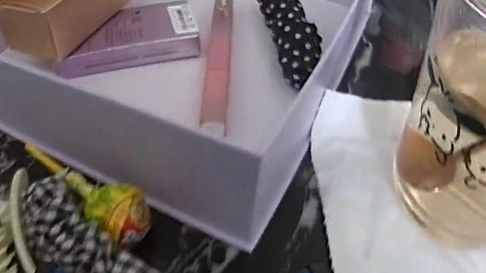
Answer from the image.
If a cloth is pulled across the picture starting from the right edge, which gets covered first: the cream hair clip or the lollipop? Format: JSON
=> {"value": "the lollipop"}
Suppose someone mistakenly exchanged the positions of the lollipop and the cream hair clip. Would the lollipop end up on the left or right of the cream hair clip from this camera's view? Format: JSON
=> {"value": "left"}
